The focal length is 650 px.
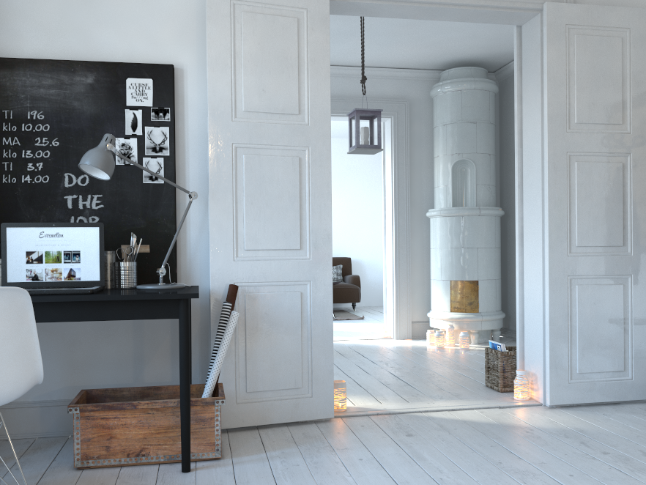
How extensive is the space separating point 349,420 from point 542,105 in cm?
214

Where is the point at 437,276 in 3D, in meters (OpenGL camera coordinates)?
(1.15, -0.34, -6.50)

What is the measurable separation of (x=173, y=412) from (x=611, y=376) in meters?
2.56

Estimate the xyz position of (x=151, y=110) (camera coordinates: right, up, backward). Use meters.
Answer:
(-0.89, 0.68, -3.37)

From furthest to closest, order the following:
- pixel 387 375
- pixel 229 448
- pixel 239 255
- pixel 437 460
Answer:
pixel 387 375 → pixel 239 255 → pixel 229 448 → pixel 437 460

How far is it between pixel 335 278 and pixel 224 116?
7.07 meters

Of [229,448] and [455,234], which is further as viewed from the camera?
[455,234]

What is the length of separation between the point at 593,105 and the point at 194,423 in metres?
2.85

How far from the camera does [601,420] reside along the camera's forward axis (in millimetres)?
3472

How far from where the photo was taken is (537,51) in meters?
3.89

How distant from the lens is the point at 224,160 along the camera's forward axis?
3.33 m

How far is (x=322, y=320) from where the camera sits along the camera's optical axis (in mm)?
3496

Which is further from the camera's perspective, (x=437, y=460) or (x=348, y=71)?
(x=348, y=71)

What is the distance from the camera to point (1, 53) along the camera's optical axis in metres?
3.29

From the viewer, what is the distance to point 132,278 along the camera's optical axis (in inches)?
122

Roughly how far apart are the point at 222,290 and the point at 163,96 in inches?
41.5

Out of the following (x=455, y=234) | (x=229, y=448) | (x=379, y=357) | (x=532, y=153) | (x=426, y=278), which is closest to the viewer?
(x=229, y=448)

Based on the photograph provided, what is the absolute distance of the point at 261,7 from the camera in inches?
135

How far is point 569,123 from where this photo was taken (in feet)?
12.5

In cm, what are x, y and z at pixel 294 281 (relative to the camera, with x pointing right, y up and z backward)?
(-15, -21, -345)

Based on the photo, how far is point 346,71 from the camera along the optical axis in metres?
6.67

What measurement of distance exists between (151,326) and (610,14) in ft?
10.4

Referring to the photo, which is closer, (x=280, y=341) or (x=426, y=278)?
(x=280, y=341)
